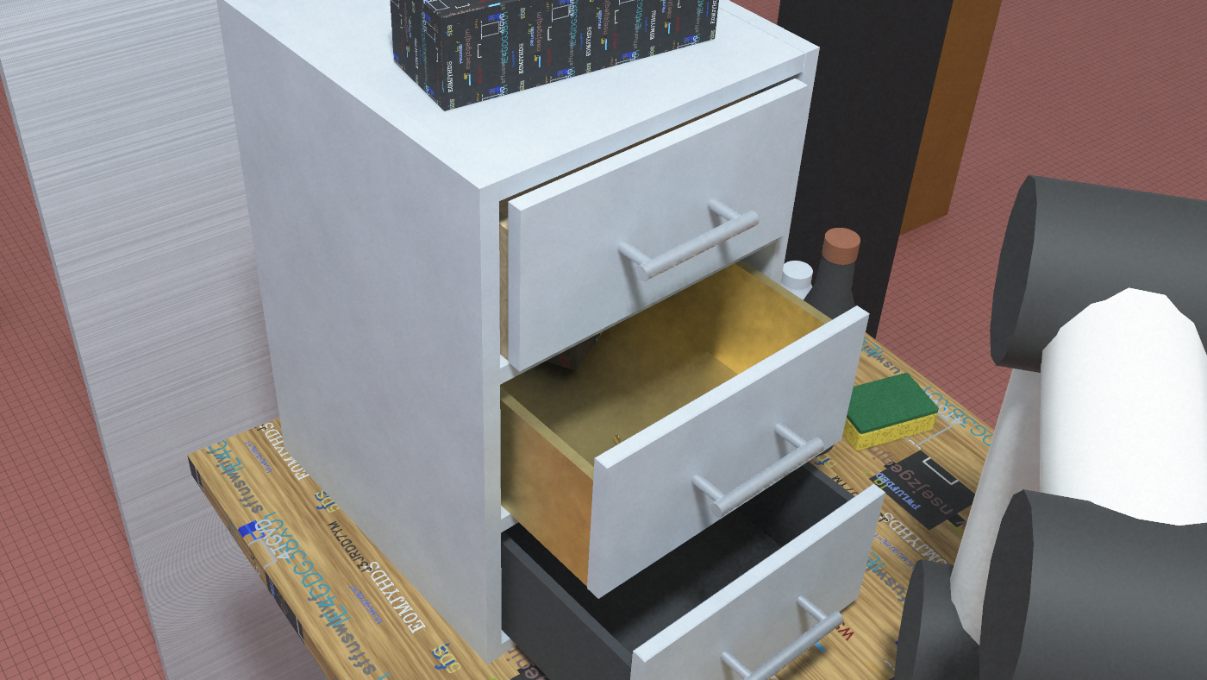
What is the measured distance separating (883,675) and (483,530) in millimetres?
353

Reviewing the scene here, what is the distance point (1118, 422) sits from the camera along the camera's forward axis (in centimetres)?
64.4

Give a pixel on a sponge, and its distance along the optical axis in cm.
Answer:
(888, 412), 126.1 cm

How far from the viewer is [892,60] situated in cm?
226.6

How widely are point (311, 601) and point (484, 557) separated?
0.662 ft

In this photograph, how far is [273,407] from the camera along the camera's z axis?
65.86 inches

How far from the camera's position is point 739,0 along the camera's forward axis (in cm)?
407.8

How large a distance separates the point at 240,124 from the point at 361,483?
309mm

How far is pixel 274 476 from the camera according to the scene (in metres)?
1.20

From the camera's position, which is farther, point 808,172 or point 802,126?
point 808,172

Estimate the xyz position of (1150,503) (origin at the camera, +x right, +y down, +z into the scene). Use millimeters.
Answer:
(253, 76, 616)

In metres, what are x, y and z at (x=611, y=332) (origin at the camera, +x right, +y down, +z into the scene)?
(0.007, -0.006, 1.123)

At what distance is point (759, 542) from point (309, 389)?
0.40 meters

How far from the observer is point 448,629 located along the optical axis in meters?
1.08

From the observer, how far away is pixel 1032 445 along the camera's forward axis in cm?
77.1

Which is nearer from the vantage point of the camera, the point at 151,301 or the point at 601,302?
the point at 601,302

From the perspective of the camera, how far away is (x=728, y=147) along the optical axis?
889 mm

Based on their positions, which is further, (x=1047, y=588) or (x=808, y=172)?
(x=808, y=172)
